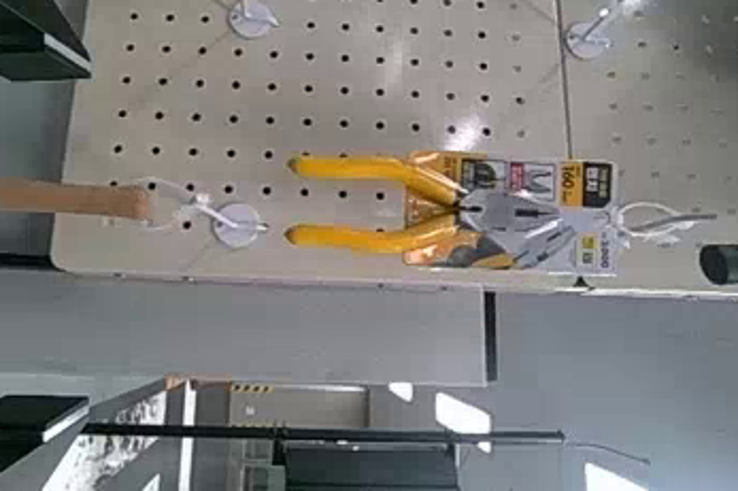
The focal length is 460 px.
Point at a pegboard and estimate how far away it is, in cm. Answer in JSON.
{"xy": [400, 66], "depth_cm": 37.6}
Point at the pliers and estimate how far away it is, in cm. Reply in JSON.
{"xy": [485, 211], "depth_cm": 26.4}
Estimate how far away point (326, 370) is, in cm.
35.3
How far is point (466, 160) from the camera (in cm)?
27.5
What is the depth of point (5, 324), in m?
0.35
